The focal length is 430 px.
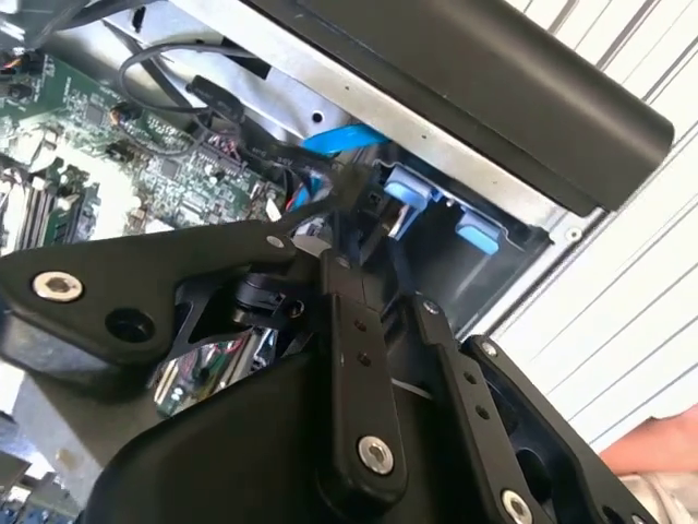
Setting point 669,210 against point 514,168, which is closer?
point 514,168

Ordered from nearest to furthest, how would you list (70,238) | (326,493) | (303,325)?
(326,493) < (303,325) < (70,238)

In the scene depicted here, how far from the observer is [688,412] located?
51.3cm

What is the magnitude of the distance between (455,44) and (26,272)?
0.119m

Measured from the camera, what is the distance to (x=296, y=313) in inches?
4.43

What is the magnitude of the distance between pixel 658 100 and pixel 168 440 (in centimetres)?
32.5

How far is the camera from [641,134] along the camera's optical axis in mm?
133

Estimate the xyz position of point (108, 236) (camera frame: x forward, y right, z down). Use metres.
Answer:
(0.345, -0.192, -0.019)

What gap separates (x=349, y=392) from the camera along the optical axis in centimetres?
7.6

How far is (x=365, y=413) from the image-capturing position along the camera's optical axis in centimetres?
7.3

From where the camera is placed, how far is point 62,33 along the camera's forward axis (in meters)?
0.288

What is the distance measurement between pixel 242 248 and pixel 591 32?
261 mm

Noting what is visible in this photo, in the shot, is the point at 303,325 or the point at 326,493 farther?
the point at 303,325

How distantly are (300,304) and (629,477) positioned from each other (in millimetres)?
664

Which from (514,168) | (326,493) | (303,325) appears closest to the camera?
(326,493)

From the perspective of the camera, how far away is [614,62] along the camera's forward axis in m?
0.259

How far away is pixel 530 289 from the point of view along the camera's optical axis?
0.161 meters

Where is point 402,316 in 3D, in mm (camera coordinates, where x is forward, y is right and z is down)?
(125, 16, 16)

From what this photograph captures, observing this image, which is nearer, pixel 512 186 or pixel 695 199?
pixel 512 186

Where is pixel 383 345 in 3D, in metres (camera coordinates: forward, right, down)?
(0.093, 0.008, 0.018)

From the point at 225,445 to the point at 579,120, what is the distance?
0.133m

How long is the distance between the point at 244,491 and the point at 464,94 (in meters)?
0.118

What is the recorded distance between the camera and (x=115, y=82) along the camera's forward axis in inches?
11.69
